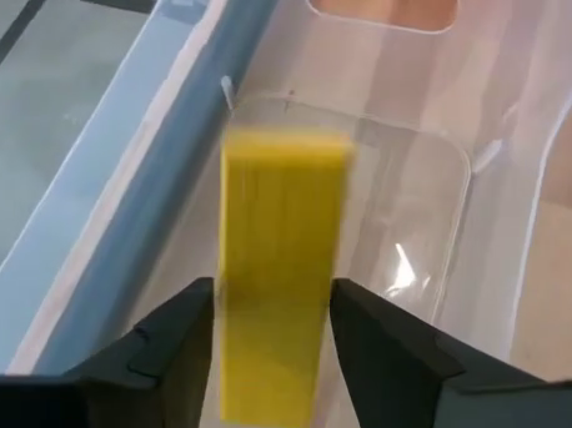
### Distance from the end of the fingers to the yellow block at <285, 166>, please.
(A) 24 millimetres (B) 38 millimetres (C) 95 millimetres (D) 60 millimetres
(B)

